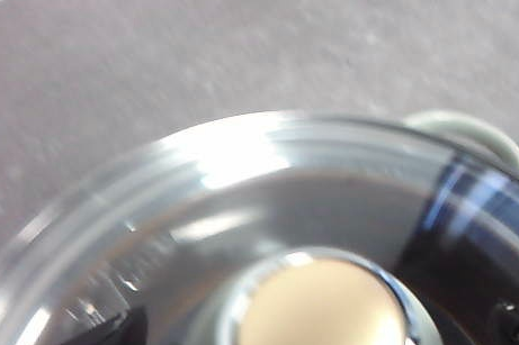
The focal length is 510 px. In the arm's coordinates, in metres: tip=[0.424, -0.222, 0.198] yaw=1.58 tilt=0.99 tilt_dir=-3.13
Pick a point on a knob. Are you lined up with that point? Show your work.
Knob: pixel (319, 339)
Spot straight below the gripper: (320, 319)
Gap right in the image ≈ -0.001 m
Gap up in the image ≈ -0.009 m
Image right, in the arm's axes = (cos(yaw), sin(yaw)) = (cos(1.58), sin(1.58)) = (-0.009, 1.000)
Image up, in the arm's axes = (-sin(yaw), cos(yaw)) = (-1.000, -0.009)
Move = gap right × image right + gap up × image up = -0.001 × (-0.009, 1.000) + (-0.009) × (-1.000, -0.009) = (0.009, -0.001) m
New position = tip + move = (0.424, -0.222) + (0.009, -0.001) = (0.433, -0.223) m
Length of the move = √(0.009² + (-0.001)²) = 0.009 m
Lined up (within 0.02 m)? 0.009 < 0.02, so yes
